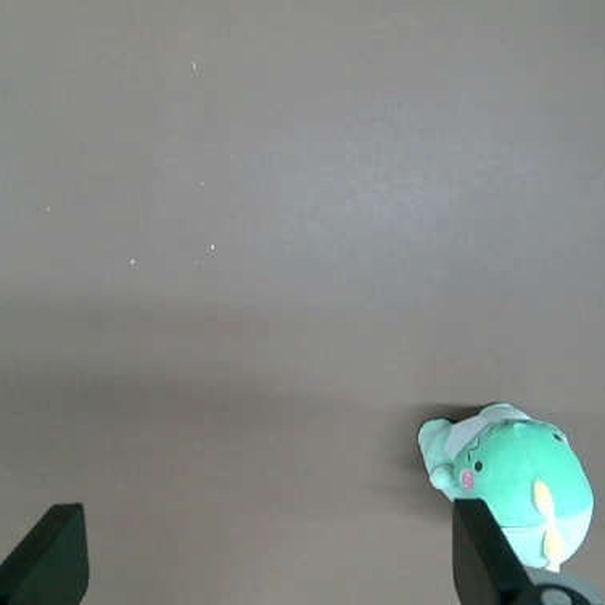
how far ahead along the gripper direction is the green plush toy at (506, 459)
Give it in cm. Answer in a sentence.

Along the tool axis, the green plush toy at (506, 459) sits beyond the tool tip by 30.1 cm.

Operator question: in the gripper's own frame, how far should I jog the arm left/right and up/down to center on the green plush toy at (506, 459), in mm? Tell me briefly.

The gripper should go 164 mm right and 109 mm down.

